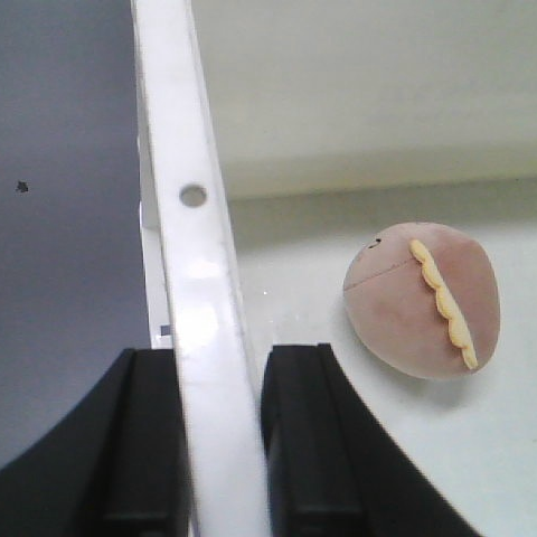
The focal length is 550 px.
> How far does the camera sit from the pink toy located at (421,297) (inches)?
11.2 inches
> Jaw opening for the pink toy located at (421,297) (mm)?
80 millimetres
